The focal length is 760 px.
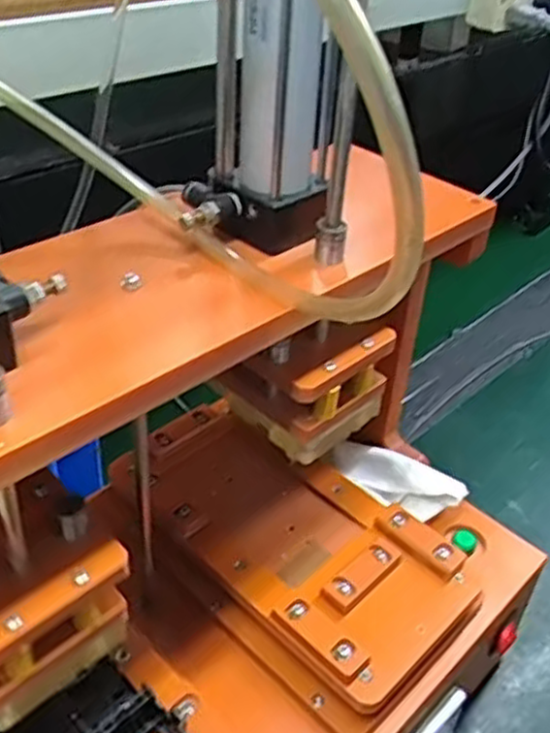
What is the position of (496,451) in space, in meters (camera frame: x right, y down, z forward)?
(0.233, 0.089, 0.794)

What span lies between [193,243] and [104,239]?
4.5 centimetres

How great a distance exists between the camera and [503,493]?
0.765m

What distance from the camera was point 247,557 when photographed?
1.589 ft

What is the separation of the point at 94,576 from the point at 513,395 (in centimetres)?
66.4

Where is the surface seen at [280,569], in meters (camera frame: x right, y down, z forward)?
(0.004, 0.127, 0.480)

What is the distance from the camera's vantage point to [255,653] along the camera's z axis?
0.456 meters

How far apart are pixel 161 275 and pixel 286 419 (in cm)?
10.4

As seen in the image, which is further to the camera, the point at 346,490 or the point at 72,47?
the point at 346,490

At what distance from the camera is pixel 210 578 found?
48.2 centimetres

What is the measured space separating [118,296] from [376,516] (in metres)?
0.255

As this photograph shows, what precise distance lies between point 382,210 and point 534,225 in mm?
874

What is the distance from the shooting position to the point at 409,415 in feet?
2.797

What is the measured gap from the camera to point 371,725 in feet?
1.373

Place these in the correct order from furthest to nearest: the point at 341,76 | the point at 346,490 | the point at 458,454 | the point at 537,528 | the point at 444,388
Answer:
the point at 444,388 > the point at 458,454 > the point at 537,528 > the point at 346,490 > the point at 341,76

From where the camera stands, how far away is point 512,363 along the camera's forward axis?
0.941 m

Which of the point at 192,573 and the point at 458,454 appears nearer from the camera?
the point at 192,573

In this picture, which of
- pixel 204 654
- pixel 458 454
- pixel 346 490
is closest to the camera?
pixel 204 654

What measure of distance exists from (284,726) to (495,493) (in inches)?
15.94

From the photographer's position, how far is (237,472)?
0.541 meters

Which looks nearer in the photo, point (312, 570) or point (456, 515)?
point (312, 570)

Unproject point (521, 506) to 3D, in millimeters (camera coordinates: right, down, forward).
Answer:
(242, 137, 744)

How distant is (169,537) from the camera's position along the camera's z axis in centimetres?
49.5
